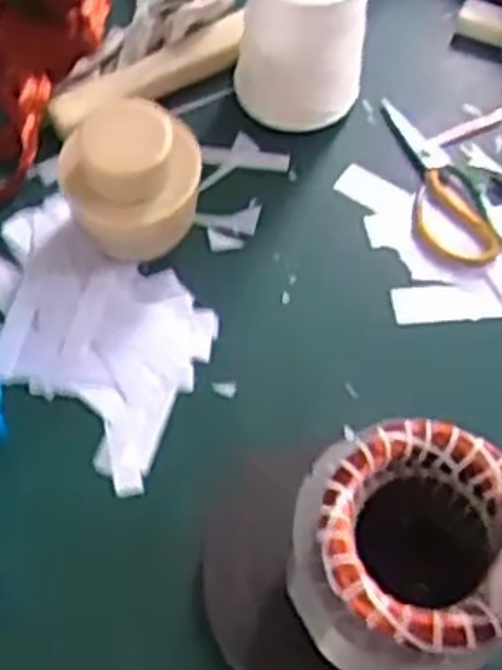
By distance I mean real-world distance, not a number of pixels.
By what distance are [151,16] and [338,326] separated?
0.370 meters

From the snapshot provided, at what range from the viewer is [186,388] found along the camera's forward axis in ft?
2.615

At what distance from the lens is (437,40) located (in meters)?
0.998

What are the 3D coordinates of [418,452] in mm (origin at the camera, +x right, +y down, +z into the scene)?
(102, 72, 630)

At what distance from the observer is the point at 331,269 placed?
852 mm

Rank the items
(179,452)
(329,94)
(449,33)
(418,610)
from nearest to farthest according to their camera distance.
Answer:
(418,610) → (179,452) → (329,94) → (449,33)

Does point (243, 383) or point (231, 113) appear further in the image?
point (231, 113)

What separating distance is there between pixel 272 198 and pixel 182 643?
1.246ft

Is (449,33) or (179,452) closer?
(179,452)

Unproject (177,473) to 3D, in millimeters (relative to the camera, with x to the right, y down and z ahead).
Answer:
(-59, 108, 788)

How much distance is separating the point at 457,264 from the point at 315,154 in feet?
0.534

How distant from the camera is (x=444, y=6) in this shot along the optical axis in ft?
3.355

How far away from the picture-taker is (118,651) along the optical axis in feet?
2.562

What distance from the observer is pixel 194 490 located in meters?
0.790

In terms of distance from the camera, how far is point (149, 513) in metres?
0.788

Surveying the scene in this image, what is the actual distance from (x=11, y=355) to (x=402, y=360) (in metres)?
0.316

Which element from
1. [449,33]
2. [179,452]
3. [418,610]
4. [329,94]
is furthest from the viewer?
[449,33]

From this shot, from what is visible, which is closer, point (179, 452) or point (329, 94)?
point (179, 452)

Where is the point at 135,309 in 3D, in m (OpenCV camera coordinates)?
(-0.096, -0.022, 0.816)

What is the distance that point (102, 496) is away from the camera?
784 mm

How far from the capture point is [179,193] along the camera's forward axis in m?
0.799

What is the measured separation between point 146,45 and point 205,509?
44.5 cm

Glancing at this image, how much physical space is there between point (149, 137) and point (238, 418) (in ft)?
0.763
